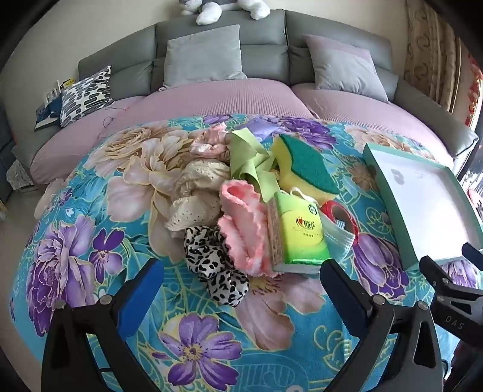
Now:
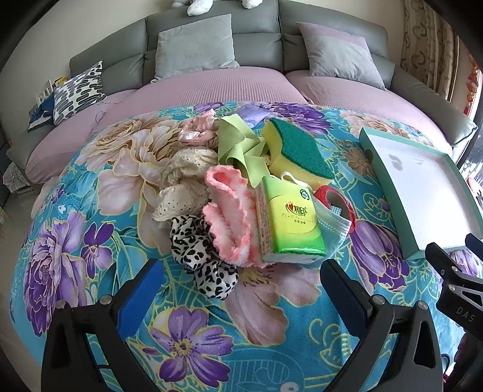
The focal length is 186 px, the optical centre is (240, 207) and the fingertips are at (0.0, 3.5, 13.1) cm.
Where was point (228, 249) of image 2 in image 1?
[243, 260]
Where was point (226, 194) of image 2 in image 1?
[240, 207]
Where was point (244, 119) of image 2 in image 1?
[253, 133]
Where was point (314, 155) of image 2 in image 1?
[321, 171]
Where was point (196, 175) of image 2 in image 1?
[209, 187]
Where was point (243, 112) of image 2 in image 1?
[252, 126]
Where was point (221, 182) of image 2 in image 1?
[235, 196]
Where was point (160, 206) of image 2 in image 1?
[174, 216]
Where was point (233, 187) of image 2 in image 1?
[247, 201]
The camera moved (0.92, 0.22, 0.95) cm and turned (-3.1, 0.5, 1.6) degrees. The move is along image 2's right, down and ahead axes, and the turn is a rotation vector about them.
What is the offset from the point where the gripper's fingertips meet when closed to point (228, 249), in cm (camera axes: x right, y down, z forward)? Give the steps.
Same point in image 1: (243, 260)
Lens distortion: small
With the camera's turn undone = (243, 260) rotated by (3.1, -0.5, -1.6) degrees = (243, 249)
Parallax in x = 243 − 228 = 15 px
Pixels from centre = 243 − 240 = 3 px
Depth = (focal length × move right − pixels from centre × move ahead) / parallax = (186 × 0.92 − 3 × 0.95) / 15 = (171.12 − 2.85) / 15 = 168.27 / 15 = 11.2 cm
Right of the camera = (x − centre x) × depth / focal length = (228 − 240) × 11.2 / 186 = -0.7 cm
Down from the camera = (y − centre y) × depth / focal length = (249 − 207) × 11.2 / 186 = 2.5 cm
From the fingertips = (right, down, depth) − fingertips = (-0.7, 2.5, 11.2) − (0.0, 3.5, 13.1) = (-0.7, -1.0, -1.9) cm
Would the fingertips close on that exact spot? maybe
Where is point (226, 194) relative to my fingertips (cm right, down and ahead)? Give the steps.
Same point in image 1: (240, 207)
Lens distortion: small
With the camera's turn undone = (240, 207) rotated by (3.1, -0.5, -1.6) degrees = (238, 197)
Parallax in x = 238 − 226 = 12 px
Pixels from centre = 238 − 240 = -2 px
Depth = (focal length × move right − pixels from centre × move ahead) / parallax = (186 × 0.92 − (-2) × 0.95) / 12 = (171.12 − (-1.9)) / 12 = 173.02 / 12 = 14.4 cm
Right of the camera = (x − centre x) × depth / focal length = (226 − 240) × 14.4 / 186 = -1.1 cm
Down from the camera = (y − centre y) × depth / focal length = (194 − 207) × 14.4 / 186 = -1.0 cm
From the fingertips = (right, down, depth) − fingertips = (-1.1, -1.0, 14.4) − (0.0, 3.5, 13.1) = (-1.1, -4.5, 1.3) cm
Would the fingertips close on that exact spot? no
